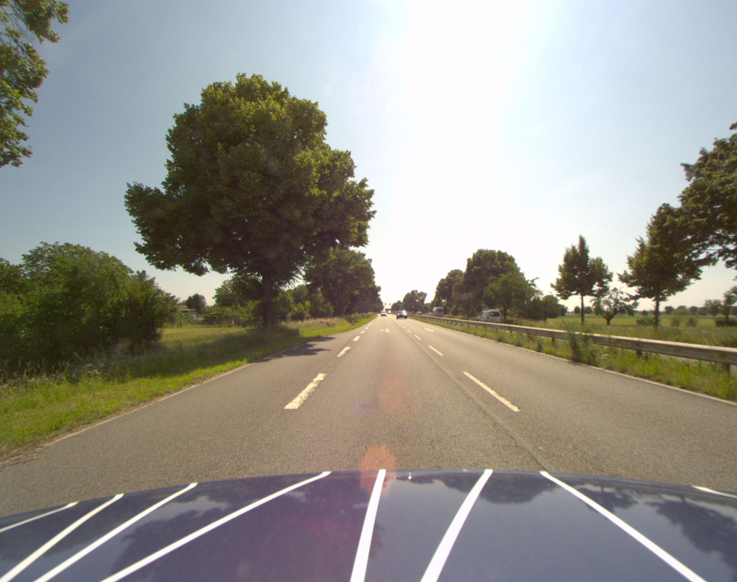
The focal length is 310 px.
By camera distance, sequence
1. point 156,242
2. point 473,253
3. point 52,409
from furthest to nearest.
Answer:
1. point 473,253
2. point 156,242
3. point 52,409

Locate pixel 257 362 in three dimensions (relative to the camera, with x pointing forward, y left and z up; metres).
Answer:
(10.63, 3.71, -2.42)

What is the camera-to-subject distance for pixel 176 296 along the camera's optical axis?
4807cm

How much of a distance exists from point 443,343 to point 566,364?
6545mm

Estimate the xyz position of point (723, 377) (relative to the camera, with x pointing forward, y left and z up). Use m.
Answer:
(5.06, -6.16, -1.49)

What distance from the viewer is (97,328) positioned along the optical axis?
16.6m

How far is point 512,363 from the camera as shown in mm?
9117

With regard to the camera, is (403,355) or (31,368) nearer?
(403,355)

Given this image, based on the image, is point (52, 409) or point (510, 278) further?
point (510, 278)

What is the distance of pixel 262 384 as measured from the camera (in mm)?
7558

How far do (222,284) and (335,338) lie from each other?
6510cm

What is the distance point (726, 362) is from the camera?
5.38m

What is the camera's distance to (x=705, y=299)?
161ft

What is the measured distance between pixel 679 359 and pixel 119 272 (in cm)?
5871

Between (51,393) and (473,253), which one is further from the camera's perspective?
(473,253)

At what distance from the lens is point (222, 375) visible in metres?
8.53

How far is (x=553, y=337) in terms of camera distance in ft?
37.1

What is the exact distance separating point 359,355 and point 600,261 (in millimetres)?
32449

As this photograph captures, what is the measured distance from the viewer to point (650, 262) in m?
23.2

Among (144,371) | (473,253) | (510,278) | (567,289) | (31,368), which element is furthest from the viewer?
(473,253)

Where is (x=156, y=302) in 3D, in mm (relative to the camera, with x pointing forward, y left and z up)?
(19979, 12948, -736)

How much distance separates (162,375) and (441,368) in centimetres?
777

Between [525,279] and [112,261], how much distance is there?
207 ft
